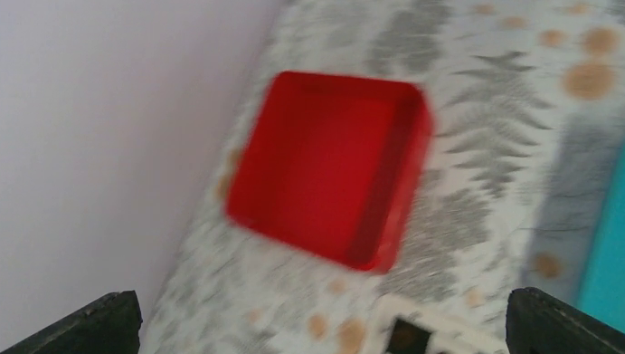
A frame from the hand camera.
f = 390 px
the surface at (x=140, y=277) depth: 48.3 centimeters.
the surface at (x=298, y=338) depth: 40.9 centimeters.
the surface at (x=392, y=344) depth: 36.7 centimeters.
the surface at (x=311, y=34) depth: 51.9 centimeters.
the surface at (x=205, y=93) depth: 48.4 centimeters.
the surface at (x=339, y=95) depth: 46.4 centimeters.
